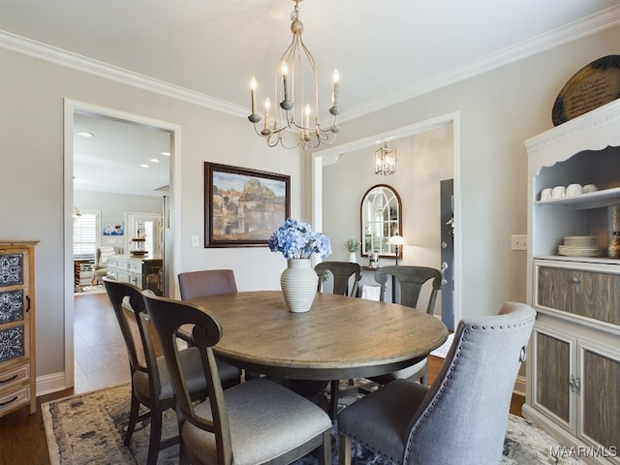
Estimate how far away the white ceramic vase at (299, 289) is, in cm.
174.3
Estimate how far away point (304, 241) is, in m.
1.775
